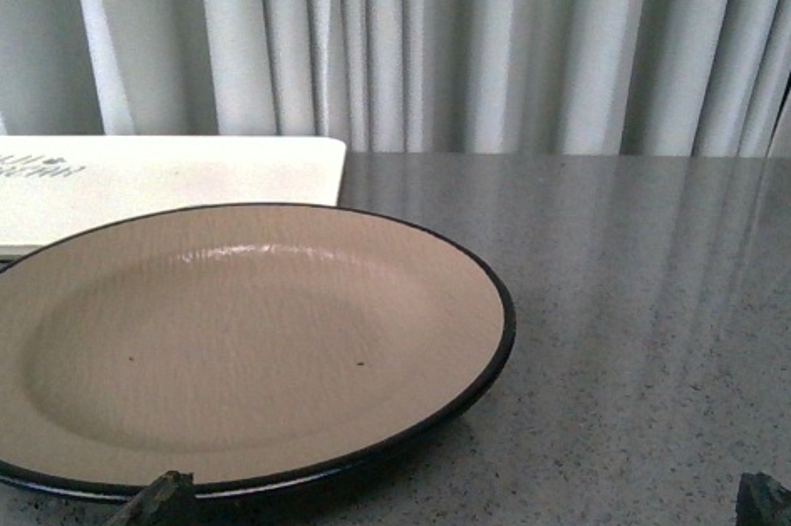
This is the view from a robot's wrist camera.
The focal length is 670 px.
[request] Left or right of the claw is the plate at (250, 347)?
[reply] Aligning the TCP with the plate at (250, 347) requires a shift to the left.
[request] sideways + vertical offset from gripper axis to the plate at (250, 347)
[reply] The alignment correction needed for the plate at (250, 347) in the end effector's frame is 3 inches left and 3 inches down.
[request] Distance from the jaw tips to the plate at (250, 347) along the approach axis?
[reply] The along-axis distance from the fingertips to the plate at (250, 347) works out to 7 inches.
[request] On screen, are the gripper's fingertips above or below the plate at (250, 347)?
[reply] The gripper's fingertips appear below the plate at (250, 347) in the photo.
